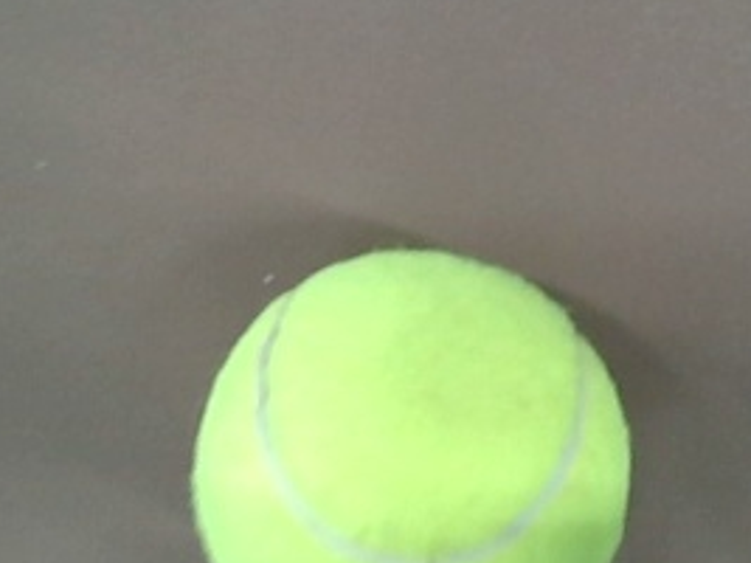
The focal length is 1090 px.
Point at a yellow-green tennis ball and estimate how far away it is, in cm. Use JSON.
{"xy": [414, 451], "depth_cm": 15.0}
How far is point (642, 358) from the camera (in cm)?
19.4
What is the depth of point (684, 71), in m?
0.183
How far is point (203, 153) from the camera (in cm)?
19.2
